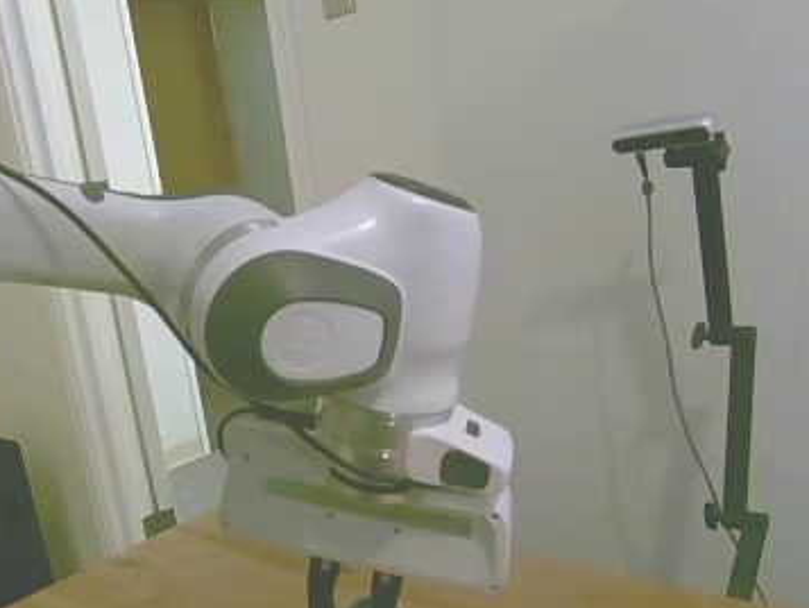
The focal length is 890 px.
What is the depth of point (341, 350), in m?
0.484
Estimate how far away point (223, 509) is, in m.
0.608
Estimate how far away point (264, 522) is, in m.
0.605
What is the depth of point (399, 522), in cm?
58.7
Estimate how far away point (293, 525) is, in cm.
60.2
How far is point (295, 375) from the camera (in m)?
0.480
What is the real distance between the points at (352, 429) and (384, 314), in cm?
8.8
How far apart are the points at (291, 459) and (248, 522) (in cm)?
5.9
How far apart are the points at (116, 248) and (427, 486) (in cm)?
23.9
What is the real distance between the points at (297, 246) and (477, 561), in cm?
24.2
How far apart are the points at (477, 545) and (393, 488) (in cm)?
6.8
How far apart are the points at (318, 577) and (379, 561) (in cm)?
4.9
